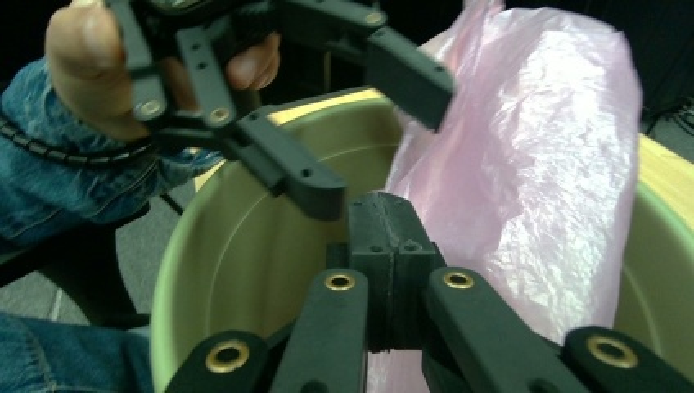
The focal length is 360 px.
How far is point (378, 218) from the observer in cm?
9.5

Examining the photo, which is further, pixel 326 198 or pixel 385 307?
pixel 326 198

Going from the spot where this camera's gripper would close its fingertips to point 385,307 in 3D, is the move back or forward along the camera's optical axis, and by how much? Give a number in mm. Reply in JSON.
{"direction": "back", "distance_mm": 34}

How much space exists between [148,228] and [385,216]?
1418 millimetres

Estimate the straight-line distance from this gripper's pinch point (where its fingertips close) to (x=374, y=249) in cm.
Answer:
3.2

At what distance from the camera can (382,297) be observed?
0.078 meters

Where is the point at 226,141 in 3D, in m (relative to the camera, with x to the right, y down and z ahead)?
(-0.040, -0.018, 0.119)

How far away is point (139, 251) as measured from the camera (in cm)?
123.0

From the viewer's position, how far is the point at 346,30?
5.64 inches

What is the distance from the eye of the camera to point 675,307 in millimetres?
139

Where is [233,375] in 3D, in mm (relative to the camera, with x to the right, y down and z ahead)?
(-16, 26, 51)

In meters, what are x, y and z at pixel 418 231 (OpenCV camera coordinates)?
(0.018, 0.009, 0.088)

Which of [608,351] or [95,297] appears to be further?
[95,297]

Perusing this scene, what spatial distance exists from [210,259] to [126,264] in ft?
4.094

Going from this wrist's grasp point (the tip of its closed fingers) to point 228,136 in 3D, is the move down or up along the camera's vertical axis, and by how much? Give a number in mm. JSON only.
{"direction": "up", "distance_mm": 27}

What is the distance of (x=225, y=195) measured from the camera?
0.177 meters

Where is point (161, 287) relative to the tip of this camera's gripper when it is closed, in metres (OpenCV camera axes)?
(-0.079, 0.028, 0.021)

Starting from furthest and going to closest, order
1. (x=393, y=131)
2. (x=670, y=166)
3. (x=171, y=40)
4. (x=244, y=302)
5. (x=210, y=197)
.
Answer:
(x=670, y=166) → (x=393, y=131) → (x=244, y=302) → (x=210, y=197) → (x=171, y=40)

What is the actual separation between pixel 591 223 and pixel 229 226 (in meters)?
0.155

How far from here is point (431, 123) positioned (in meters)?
0.136

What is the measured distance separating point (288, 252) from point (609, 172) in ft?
0.572

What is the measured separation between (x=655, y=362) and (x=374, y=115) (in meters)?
0.190

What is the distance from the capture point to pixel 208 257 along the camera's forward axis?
167 millimetres

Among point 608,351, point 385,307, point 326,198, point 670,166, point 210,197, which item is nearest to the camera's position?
point 608,351

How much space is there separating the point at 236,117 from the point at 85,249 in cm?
42.6

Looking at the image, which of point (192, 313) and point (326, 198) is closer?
point (326, 198)

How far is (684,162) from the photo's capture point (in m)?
0.452
